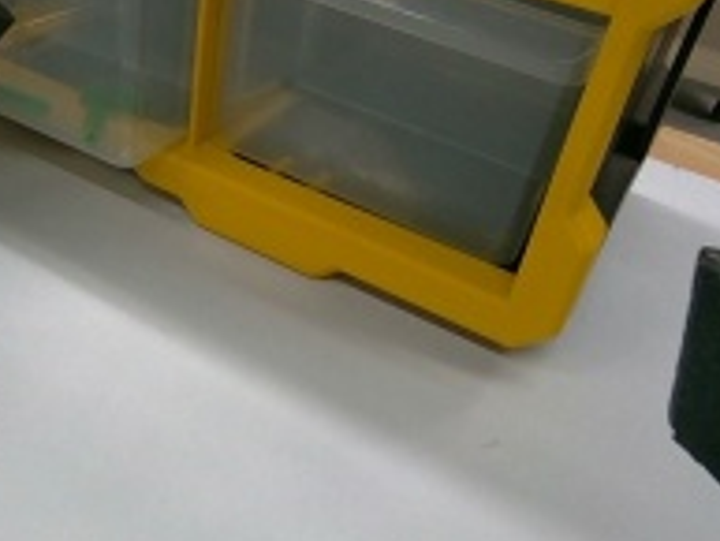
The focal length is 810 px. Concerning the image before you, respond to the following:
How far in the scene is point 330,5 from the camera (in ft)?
0.728

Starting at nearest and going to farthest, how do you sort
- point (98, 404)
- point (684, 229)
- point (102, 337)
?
point (98, 404), point (102, 337), point (684, 229)

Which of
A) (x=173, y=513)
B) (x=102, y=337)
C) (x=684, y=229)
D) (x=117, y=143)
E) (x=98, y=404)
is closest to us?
(x=173, y=513)

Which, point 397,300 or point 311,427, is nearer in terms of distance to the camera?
point 311,427

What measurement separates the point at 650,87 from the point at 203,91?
0.143 meters

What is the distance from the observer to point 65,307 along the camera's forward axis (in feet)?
0.782

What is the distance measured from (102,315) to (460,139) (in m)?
0.118

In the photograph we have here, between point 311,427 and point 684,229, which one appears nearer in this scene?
point 311,427

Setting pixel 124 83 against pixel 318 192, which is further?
pixel 318 192

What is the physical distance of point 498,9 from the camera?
0.681 feet

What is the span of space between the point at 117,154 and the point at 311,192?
6.5 cm

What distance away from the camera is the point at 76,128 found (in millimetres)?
259

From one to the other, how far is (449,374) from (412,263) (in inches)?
1.37

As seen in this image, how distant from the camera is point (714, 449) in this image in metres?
0.097

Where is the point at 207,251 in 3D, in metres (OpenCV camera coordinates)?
(-0.052, -0.006, 0.272)

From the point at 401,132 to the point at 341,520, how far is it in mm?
115

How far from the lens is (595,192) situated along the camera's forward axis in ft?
0.758

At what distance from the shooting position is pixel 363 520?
20.0 centimetres

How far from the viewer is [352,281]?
275mm

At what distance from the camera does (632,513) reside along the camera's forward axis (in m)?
0.219

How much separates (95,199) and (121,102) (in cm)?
5.3

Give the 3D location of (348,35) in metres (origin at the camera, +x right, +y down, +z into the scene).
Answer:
(-0.004, -0.070, 0.240)

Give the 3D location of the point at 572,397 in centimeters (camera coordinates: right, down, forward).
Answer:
(6.1, 3.7, 25.0)
